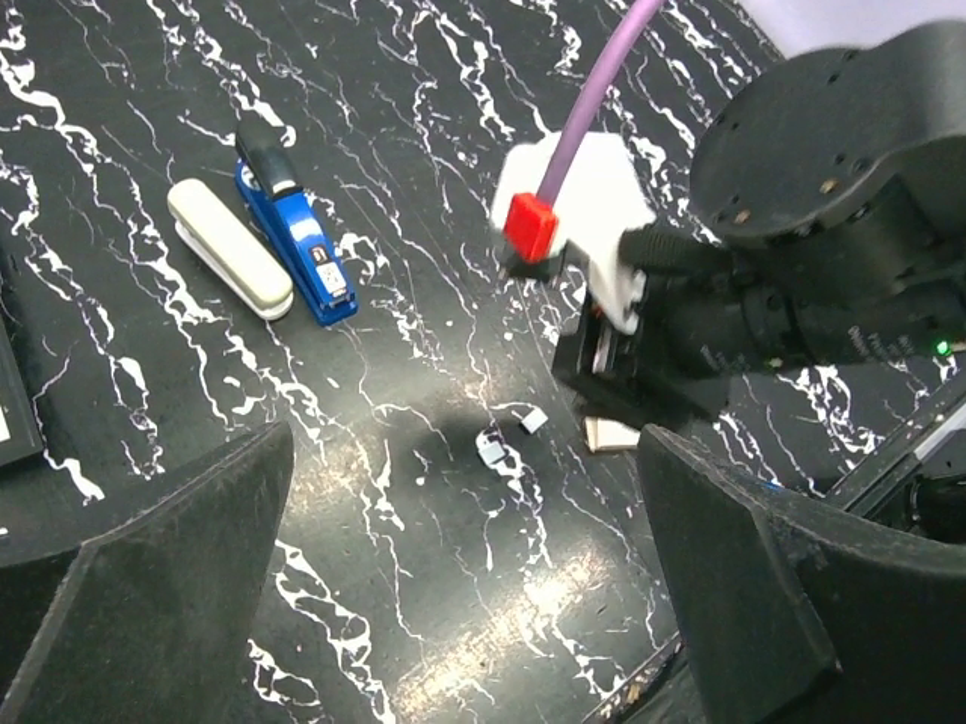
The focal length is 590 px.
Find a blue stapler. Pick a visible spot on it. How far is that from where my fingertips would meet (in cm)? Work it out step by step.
Where the fingertips would meet: at (464, 439), depth: about 14.9 cm
Blue stapler: at (266, 181), depth: about 41.1 cm
Ahead = object depth - fingertip depth = 41.1 - 14.9 = 26.2 cm
Right of the fingertips: about -14.2 cm
Down from the fingertips: about -14.7 cm
Total distance = sqrt(ahead^2 + right^2 + down^2) = sqrt(26.2^2 + (-14.2)^2 + (-14.7)^2) = 33.2 cm
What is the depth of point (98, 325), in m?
0.405
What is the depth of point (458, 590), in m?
0.406
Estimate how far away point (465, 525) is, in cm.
42.2
